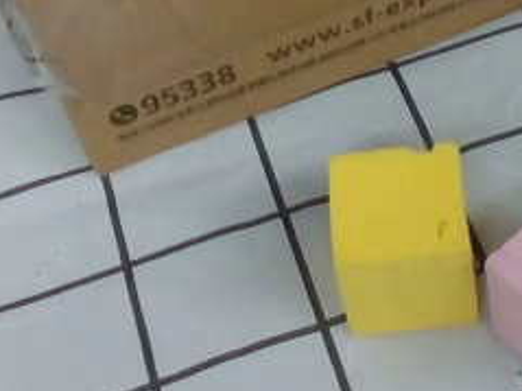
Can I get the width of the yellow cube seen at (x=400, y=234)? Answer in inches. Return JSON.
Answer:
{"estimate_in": 1.4}
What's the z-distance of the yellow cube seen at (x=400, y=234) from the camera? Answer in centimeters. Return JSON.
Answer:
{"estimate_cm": 34.4}
